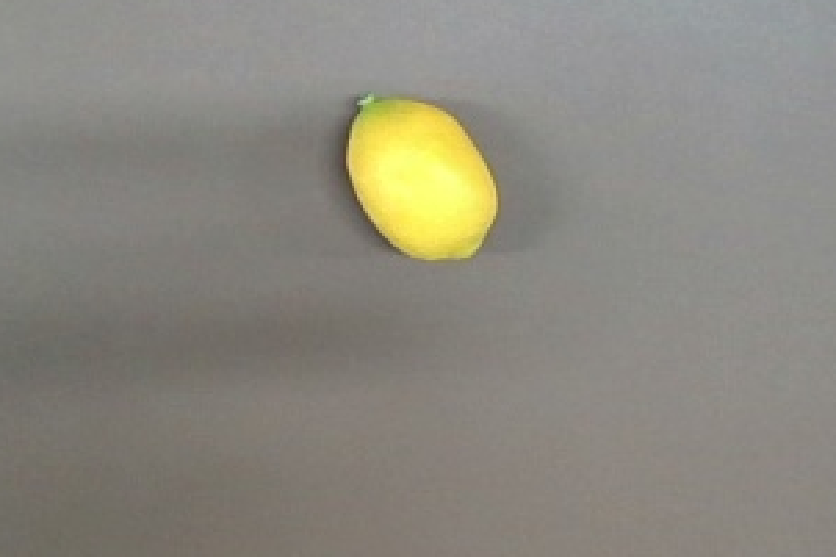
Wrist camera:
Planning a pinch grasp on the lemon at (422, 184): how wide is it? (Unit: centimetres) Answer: 8.5 centimetres
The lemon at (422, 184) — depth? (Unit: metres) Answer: 0.512 metres
